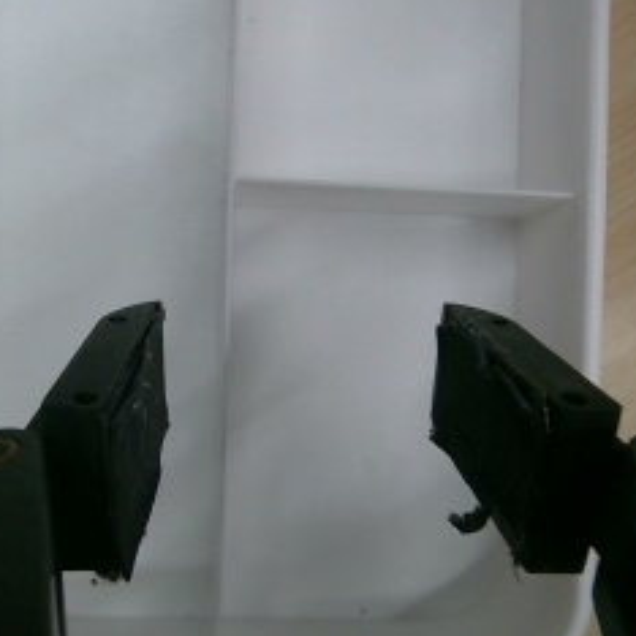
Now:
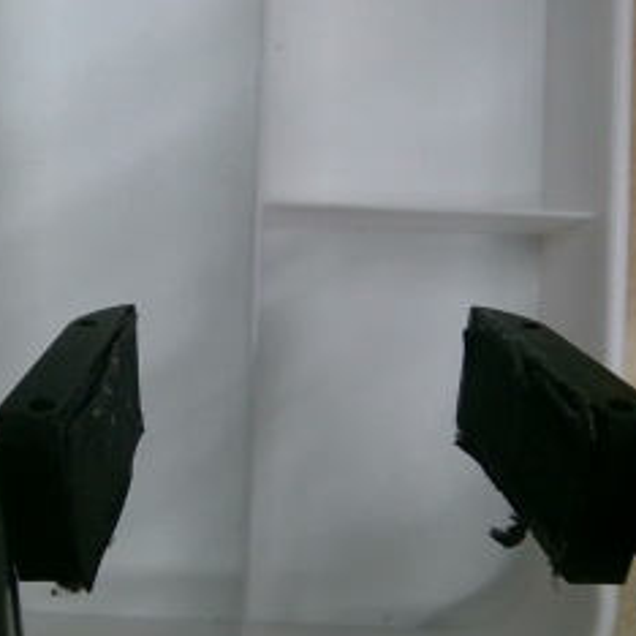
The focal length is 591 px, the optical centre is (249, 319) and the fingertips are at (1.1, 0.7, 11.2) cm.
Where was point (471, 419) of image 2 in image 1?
[443, 413]
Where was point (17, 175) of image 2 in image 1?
out of view
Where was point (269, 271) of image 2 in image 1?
[242, 258]
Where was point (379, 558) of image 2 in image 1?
[352, 550]
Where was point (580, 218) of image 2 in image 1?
[558, 199]
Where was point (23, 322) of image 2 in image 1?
out of view
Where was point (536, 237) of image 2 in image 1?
[514, 219]
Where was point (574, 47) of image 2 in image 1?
[551, 27]
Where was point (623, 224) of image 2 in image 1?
[602, 204]
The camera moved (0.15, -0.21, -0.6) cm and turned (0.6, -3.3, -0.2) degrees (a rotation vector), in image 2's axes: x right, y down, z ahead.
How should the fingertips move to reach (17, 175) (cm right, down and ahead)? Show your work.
Same point in image 1: out of view, so can't triangulate
Estimated depth ≈ 15.4 cm
Right of the camera = (x - centre x) · depth / focal length = (17 - 249) · 15.4 / 591 = -6.0 cm
Down from the camera = (y - centre y) · depth / focal length = (175 - 319) · 15.4 / 591 = -3.8 cm
Offset = (right, down, depth) - fingertips = (-6.0, -3.8, 15.4) - (1.1, 0.7, 11.2) = (-7.1, -4.5, 4.2) cm
Is that point where the fingertips would close? no
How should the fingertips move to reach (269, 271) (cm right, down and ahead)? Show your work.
Same point in image 1: (242, 258)
Lens distortion: small
Corrected for the turn = (242, 258) rotated by (-0.6, 3.3, 0.2) degrees = (276, 264)
Disparity in x = 276 - 269 = 7 px, too small to triangulate
Estimated depth ≈ 15.3 cm
Right of the camera = (x - centre x) · depth / focal length = (269 - 249) · 15.3 / 591 = 0.5 cm
Down from the camera = (y - centre y) · depth / focal length = (271 - 319) · 15.3 / 591 = -1.2 cm
Offset = (right, down, depth) - fingertips = (0.5, -1.2, 15.3) - (1.1, 0.7, 11.2) = (-0.6, -1.9, 4.1) cm
Is that point where the fingertips would close? no
